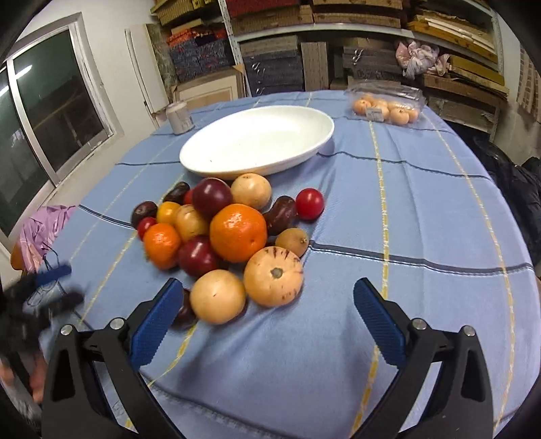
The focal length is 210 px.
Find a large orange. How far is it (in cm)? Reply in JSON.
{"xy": [237, 227], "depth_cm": 15.9}
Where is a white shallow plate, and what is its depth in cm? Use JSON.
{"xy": [265, 140], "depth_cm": 34.5}
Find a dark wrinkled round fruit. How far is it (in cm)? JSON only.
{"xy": [145, 209], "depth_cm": 23.6}
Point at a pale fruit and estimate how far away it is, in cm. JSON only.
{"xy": [216, 296], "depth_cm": 14.4}
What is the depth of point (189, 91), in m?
1.275
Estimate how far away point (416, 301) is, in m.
0.129
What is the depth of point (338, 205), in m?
0.218
